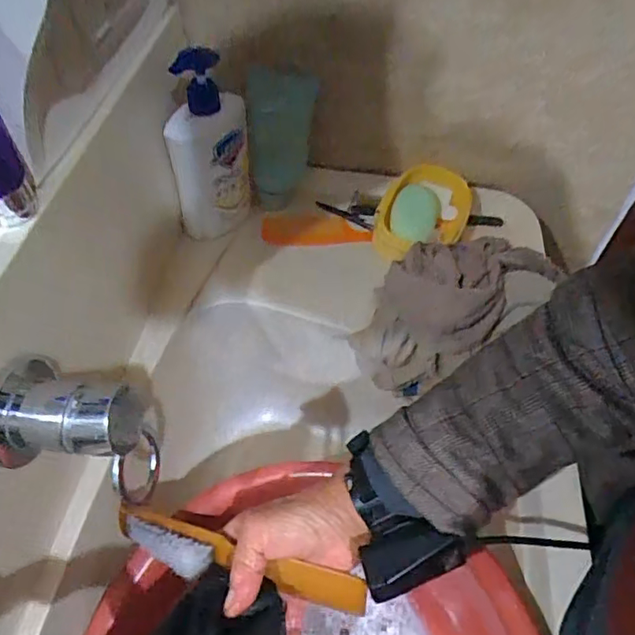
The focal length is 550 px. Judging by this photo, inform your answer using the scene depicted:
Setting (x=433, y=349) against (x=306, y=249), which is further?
(x=306, y=249)

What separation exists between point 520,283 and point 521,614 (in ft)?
0.91

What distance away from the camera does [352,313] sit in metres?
0.63

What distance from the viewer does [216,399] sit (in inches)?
24.94

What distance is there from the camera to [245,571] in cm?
39.2

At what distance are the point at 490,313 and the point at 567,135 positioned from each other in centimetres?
26.7

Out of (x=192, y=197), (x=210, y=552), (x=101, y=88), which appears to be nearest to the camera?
(x=210, y=552)

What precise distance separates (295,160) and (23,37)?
37.3 centimetres

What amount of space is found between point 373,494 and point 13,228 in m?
0.29

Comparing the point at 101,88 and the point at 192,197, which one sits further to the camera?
the point at 192,197

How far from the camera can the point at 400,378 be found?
54.4 centimetres

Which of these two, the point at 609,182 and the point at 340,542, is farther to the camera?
the point at 609,182

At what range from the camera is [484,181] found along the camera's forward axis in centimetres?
66.6

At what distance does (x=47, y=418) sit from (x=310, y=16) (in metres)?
0.50

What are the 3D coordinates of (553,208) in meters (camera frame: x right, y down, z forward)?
(0.287, -0.133, 0.670)

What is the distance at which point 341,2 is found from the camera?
51.1 cm

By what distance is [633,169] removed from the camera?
0.63 meters

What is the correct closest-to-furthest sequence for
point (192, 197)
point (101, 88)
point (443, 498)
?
point (443, 498)
point (101, 88)
point (192, 197)

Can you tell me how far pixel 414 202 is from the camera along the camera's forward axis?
62.5 cm

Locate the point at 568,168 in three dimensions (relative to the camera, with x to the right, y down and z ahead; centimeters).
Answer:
(29.2, -17.4, 64.2)

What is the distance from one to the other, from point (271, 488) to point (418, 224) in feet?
1.08

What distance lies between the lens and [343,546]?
39.8cm

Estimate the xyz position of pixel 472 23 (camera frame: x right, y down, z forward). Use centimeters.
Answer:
(17.1, -32.5, 60.9)
